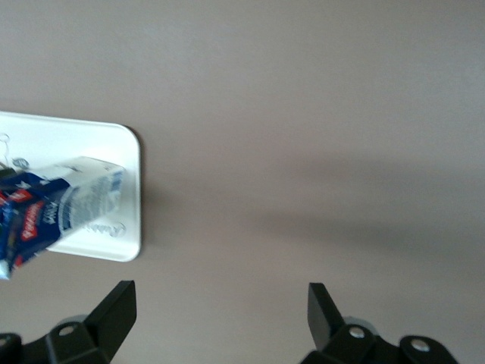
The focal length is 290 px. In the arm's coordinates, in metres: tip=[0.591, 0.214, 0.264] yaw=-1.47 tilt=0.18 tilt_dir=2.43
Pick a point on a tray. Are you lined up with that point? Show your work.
Tray: at (34, 142)
Spot straight below the gripper: (259, 180)
Gap right in the picture ~ -0.345 m
Gap up in the picture ~ 0.056 m
Picture right, in the arm's axes = (cos(yaw), sin(yaw)) = (cos(-1.47), sin(-1.47)) = (0.101, -0.995)
Picture up, in the arm's axes = (-sin(yaw), cos(yaw)) = (0.995, 0.101)
Move = gap right * picture right + gap up * picture up = -0.345 * (0.101, -0.995) + 0.056 * (0.995, 0.101) = (0.021, 0.349) m
Goal = tip + move = (0.591, 0.214) + (0.021, 0.349) = (0.612, 0.563) m
Distance to move = sqrt(0.021**2 + 0.349**2) = 0.350 m
Lined up (within 0.02 m)? 0.350 >= 0.02, so no
